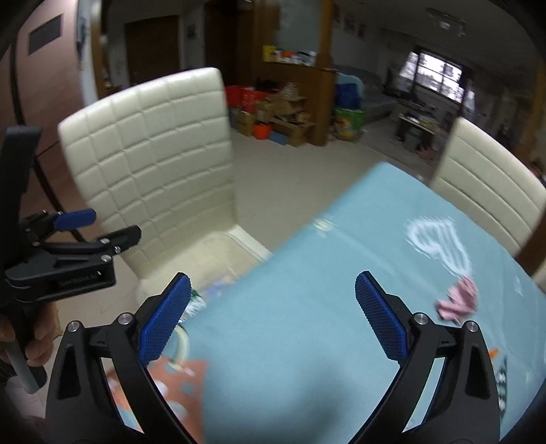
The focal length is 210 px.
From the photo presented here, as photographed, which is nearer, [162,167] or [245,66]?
[162,167]

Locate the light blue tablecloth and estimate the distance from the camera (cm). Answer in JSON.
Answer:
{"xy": [307, 273], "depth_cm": 25.5}

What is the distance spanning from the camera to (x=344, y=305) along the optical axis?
0.23m

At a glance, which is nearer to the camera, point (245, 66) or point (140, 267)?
point (140, 267)

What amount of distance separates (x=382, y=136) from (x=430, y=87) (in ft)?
10.43

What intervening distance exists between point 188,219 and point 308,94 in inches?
75.45

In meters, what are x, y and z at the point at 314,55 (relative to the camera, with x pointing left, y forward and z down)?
(-0.418, 1.618, -1.648)

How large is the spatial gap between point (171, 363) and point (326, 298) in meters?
0.19

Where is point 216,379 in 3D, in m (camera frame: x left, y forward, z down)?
(0.056, 0.160, 0.161)

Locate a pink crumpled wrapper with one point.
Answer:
(459,299)

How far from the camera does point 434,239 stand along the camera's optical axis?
29.7 cm

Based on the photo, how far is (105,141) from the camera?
0.992 feet

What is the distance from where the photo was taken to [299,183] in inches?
65.69

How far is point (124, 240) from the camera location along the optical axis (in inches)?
5.51

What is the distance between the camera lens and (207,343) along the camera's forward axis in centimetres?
18.8

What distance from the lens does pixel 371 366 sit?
0.554 feet

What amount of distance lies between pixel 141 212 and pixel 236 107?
2.21m

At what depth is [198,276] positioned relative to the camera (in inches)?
22.79

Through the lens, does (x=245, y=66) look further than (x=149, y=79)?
No
